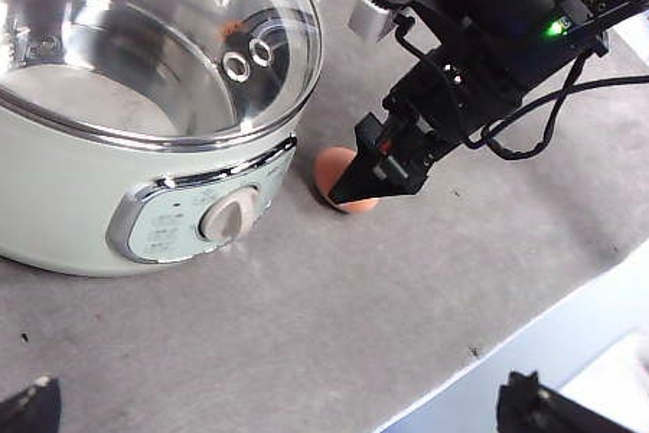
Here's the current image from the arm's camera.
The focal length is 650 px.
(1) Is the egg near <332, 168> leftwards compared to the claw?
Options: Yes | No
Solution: No
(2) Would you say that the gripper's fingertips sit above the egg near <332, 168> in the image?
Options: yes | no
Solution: no
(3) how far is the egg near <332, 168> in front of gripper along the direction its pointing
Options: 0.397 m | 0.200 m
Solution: 0.397 m
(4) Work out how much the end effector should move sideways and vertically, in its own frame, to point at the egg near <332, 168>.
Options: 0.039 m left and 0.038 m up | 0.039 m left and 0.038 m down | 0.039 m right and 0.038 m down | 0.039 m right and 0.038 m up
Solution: 0.039 m right and 0.038 m down
